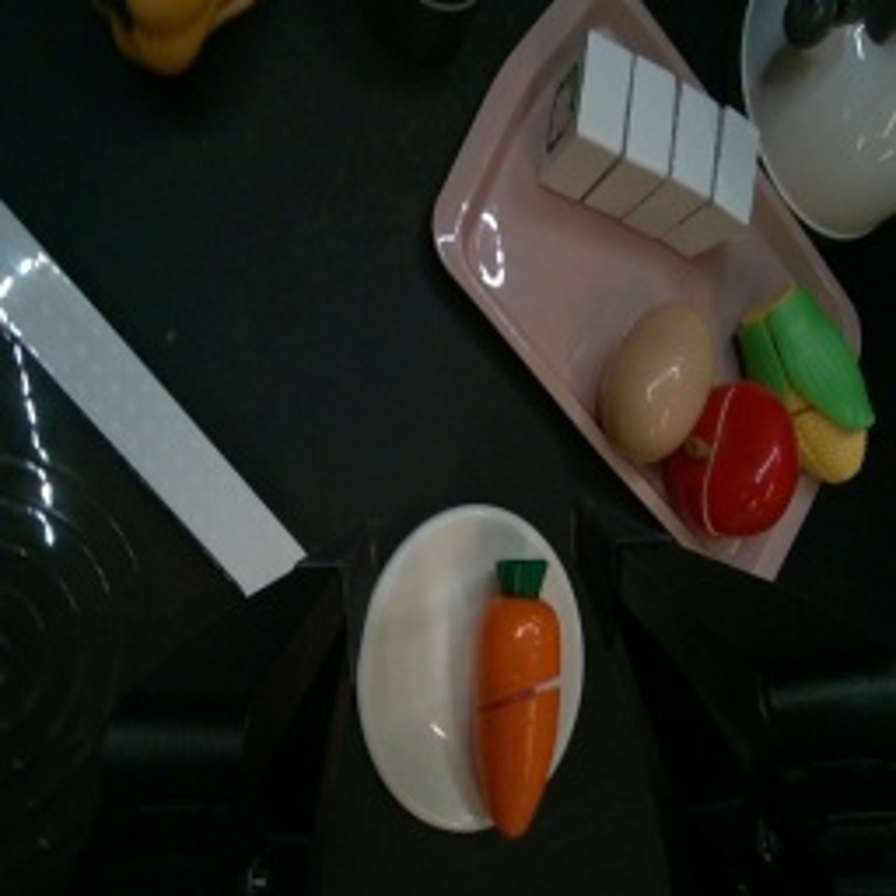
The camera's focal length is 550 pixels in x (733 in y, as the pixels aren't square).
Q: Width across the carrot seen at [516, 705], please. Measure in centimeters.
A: 2.8 centimeters
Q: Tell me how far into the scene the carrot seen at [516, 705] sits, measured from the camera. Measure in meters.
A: 0.196 meters
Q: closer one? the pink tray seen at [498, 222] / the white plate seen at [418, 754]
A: the white plate
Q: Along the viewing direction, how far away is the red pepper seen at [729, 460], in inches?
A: 9.1 inches
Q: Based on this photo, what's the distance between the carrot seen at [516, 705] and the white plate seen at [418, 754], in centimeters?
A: 4.4 centimeters
